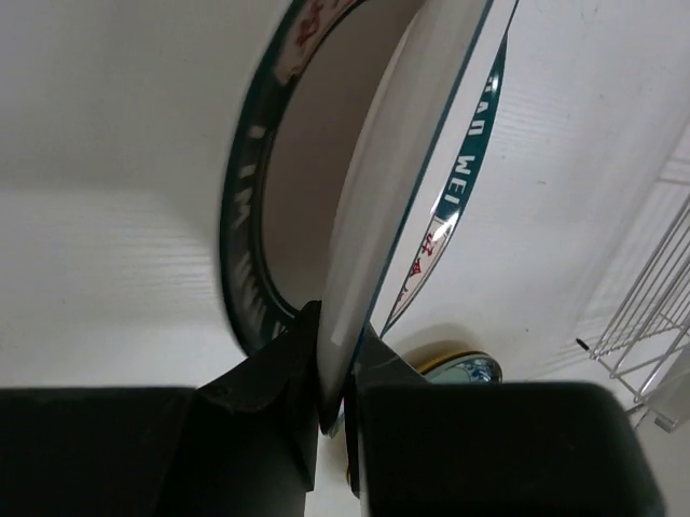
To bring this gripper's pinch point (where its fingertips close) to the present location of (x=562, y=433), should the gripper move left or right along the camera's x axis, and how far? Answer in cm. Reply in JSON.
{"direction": "right", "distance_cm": 2.2}

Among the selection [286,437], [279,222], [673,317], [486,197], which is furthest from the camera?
[673,317]

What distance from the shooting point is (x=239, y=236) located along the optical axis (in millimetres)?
168

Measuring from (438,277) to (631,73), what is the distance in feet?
0.61

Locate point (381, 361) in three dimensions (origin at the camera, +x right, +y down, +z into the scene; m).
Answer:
(0.007, 0.021, 0.090)

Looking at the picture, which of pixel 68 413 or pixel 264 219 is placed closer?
pixel 68 413

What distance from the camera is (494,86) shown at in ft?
0.68

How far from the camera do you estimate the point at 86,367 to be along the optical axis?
0.17 metres

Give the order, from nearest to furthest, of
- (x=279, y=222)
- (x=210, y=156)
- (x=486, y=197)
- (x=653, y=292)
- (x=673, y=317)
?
(x=210, y=156), (x=279, y=222), (x=486, y=197), (x=653, y=292), (x=673, y=317)

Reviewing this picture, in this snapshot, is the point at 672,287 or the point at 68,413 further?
the point at 672,287

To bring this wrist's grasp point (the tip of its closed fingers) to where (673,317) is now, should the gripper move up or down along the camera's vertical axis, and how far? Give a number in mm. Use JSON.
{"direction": "down", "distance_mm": 65}

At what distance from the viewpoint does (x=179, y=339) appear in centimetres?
19.1

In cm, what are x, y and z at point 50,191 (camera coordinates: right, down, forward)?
(-9.7, -2.4, 13.6)

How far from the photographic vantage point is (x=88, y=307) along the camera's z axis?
0.529 ft

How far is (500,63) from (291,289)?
0.15 metres

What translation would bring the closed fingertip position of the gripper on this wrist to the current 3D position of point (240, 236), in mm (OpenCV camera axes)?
(-37, -27, 19)

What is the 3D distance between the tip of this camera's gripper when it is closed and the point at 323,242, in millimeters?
54

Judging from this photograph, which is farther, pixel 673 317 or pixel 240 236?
pixel 673 317

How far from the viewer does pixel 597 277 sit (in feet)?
1.35

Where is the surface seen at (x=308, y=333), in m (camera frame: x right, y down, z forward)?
(-0.010, 0.018, 0.110)

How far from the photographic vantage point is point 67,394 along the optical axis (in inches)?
1.33

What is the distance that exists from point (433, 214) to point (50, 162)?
169 mm

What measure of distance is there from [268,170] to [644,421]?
1.07 metres

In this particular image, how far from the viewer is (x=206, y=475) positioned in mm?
40

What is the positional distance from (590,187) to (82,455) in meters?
0.36

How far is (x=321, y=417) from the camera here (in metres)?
0.11
